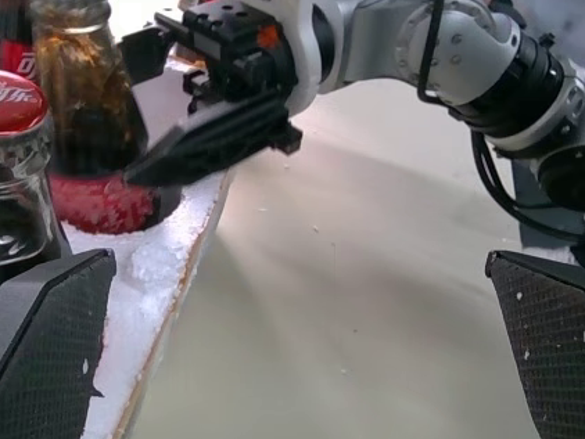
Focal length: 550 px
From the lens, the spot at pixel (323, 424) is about 28.2 cm away.
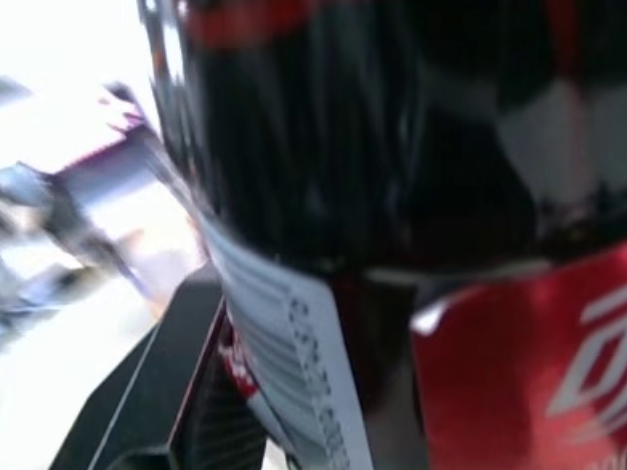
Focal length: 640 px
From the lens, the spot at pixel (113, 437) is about 6.0 cm away.
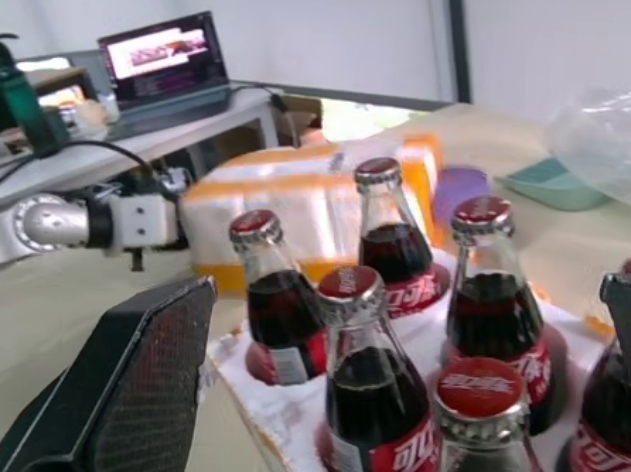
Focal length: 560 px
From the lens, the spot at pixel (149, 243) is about 54.9 cm away.
